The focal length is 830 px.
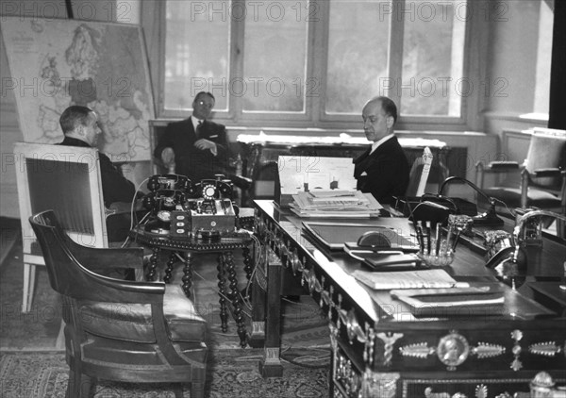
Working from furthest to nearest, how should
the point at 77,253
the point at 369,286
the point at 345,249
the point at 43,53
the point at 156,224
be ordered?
the point at 43,53
the point at 156,224
the point at 77,253
the point at 345,249
the point at 369,286

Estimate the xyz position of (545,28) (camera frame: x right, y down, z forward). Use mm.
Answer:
(2749, -1782, 8727)

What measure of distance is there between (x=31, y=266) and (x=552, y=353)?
147 inches

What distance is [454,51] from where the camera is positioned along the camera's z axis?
31.3 ft

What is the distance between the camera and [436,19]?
9414 mm

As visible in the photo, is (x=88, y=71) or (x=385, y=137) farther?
(x=88, y=71)

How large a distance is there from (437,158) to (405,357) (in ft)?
20.2

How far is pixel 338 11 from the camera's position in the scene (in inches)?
358

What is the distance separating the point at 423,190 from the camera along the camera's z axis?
5.12 metres

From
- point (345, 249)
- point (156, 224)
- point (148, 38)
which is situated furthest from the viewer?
point (148, 38)

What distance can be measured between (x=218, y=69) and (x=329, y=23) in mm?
1318

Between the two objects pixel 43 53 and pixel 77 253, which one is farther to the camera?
pixel 43 53

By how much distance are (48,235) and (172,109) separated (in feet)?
19.2

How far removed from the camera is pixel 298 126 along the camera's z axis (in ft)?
30.0

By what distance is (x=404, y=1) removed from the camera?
9.20 meters

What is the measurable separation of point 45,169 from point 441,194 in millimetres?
2370

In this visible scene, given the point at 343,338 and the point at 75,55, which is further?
the point at 75,55

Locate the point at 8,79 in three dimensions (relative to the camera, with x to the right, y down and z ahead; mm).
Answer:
(-2698, -1175, 8211)

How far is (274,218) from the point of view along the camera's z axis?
13.0ft

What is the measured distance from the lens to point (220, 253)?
4.93 m

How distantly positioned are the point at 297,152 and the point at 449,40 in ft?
9.46

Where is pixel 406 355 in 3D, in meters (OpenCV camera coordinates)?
(0.32, 0.41, 2.18)

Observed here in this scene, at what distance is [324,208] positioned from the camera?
387cm
